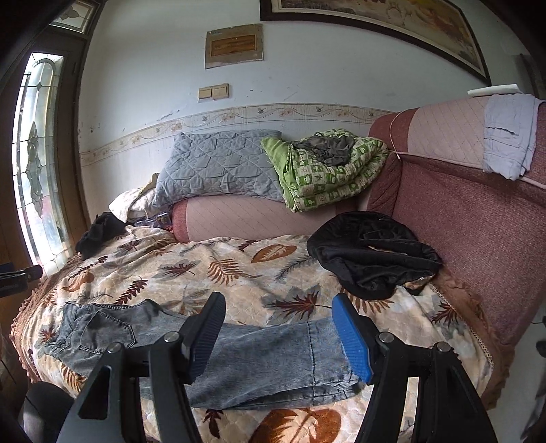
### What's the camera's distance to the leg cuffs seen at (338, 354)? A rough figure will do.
27 cm

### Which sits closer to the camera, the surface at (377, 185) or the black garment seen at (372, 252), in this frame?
The black garment seen at (372, 252)

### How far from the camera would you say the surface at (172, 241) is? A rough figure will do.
84 cm

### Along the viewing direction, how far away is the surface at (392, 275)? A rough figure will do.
46 cm

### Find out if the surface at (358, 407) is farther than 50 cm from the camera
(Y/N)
N

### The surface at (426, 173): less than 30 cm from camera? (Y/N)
N

